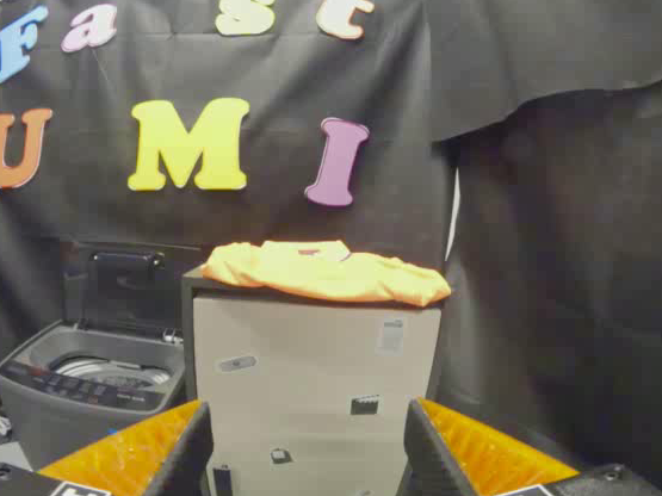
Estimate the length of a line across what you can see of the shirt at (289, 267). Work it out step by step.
True size ~ 35.5 cm
Endpoints: (205, 261), (445, 280)
Size in the image = sqrt((445 - 205)**2 + (280 - 261)**2) = 241 px
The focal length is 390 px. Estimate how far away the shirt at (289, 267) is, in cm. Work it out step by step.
Distance from the camera = focal length * true size / size in the image = 390 * 35.5 / 241 = 57.4 cm
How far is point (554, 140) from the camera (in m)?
0.629
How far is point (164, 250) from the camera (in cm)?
108.1
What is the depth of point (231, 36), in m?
0.999
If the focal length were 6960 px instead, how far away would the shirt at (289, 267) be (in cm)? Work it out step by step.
Distance from the camera = focal length * true size / size in the image = 6960 * 35.5 / 241 = 1025.2 cm
